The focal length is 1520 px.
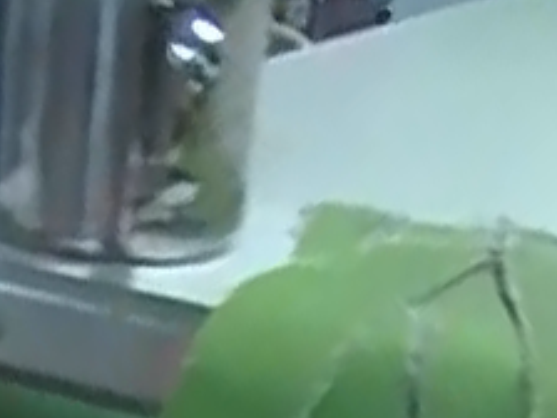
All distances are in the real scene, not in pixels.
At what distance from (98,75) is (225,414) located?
0.115 meters

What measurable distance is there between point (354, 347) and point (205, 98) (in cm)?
7.9

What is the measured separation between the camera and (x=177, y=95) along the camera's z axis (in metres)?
0.401

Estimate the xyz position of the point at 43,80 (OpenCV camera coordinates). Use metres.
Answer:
(-0.069, -0.038, 0.450)

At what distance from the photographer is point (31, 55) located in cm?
44.8

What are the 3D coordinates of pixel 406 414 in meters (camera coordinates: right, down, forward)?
(0.032, 0.051, 0.381)

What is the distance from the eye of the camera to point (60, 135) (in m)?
0.459

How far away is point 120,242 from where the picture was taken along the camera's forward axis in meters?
0.437

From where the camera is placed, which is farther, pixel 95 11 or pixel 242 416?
pixel 95 11

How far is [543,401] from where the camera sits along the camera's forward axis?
0.365 metres

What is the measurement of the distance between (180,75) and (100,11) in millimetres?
48

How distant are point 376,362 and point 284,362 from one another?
0.024 m

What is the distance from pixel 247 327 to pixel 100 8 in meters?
0.109

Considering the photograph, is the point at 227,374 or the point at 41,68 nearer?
the point at 227,374

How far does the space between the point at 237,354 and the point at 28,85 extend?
0.122 m

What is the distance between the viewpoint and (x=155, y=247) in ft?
1.444

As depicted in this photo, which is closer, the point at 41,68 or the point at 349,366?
the point at 349,366

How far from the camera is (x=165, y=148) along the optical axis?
0.412 meters

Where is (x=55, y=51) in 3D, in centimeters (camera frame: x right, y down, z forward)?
(-6.5, -4.6, 44.6)

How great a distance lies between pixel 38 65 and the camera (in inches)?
17.65

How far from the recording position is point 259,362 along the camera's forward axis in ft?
1.235
